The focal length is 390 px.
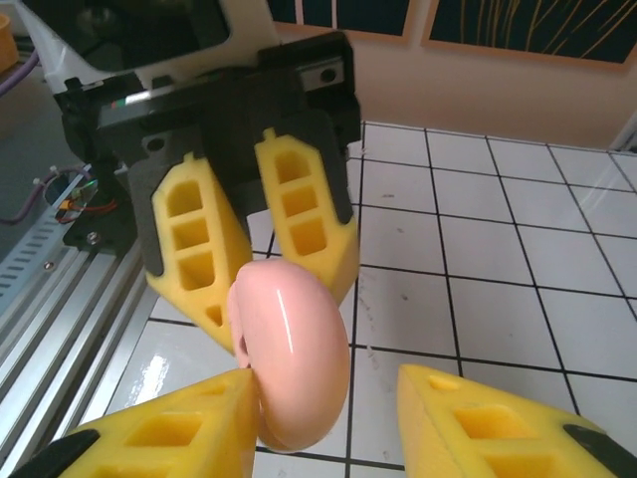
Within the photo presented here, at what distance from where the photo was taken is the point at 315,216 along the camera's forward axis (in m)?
0.12

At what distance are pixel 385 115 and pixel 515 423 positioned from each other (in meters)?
0.70

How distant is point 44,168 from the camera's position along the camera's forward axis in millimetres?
517

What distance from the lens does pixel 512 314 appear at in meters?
0.41

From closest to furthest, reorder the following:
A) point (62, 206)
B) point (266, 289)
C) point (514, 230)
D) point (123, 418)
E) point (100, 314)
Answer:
point (123, 418) → point (266, 289) → point (100, 314) → point (62, 206) → point (514, 230)

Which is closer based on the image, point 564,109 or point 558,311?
point 558,311

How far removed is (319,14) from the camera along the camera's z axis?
1.985 feet

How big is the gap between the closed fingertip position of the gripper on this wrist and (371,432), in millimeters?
260

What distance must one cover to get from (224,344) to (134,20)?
0.09 meters

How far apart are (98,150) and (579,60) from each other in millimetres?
700

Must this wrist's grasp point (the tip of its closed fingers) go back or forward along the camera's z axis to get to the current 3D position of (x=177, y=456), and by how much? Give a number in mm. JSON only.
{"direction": "back", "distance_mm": 36}

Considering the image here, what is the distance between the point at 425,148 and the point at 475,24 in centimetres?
20.2

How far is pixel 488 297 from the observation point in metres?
0.42

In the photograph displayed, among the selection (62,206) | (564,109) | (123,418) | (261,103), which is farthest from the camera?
(564,109)

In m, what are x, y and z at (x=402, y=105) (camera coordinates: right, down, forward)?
(0.149, -0.243, 0.690)

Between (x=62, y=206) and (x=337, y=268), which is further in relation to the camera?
(x=62, y=206)

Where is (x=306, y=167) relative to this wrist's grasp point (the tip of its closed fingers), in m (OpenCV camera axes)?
(-0.006, -0.059, 0.033)

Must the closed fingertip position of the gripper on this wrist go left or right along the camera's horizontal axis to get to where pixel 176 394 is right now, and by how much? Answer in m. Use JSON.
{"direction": "left", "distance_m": 0.030}

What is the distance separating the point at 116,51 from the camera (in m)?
0.10

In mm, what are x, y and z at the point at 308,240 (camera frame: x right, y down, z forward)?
(-3, -1, 124)

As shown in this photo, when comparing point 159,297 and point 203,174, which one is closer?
point 203,174

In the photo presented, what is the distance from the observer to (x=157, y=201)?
123 millimetres

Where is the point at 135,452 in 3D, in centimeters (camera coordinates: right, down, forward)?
(-2.7, 3.1, 5.8)

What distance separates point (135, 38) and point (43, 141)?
58.2 centimetres

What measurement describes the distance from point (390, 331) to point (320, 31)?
49.0 centimetres

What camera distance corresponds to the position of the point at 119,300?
0.39m

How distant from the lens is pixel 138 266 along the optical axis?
0.42m
